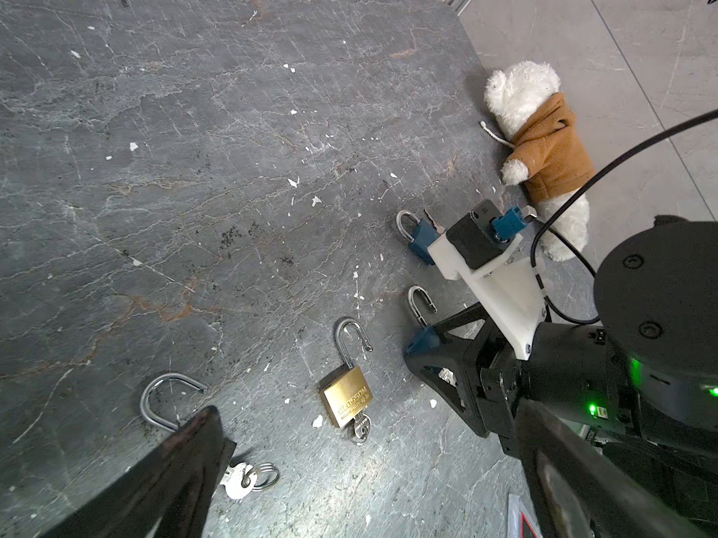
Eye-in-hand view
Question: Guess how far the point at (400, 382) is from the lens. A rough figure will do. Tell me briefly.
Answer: Looks like 27 cm.

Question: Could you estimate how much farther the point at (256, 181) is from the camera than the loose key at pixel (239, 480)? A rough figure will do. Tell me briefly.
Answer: by 7 cm

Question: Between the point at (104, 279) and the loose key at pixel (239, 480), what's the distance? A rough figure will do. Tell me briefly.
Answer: About 13 cm.

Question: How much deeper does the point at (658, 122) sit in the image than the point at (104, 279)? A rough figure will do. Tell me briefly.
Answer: About 28 cm further away.

